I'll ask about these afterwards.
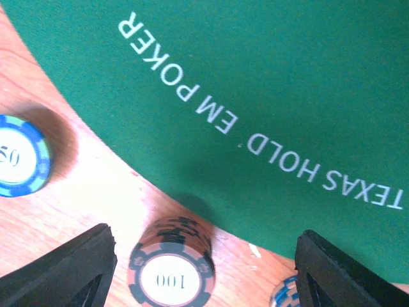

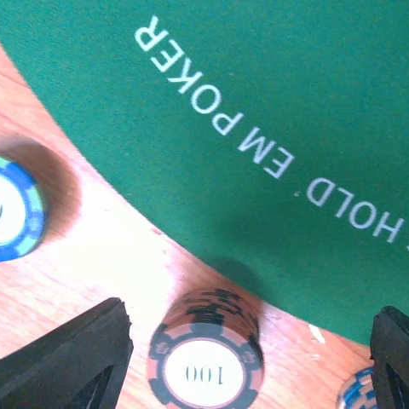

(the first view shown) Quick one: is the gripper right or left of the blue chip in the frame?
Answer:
Right
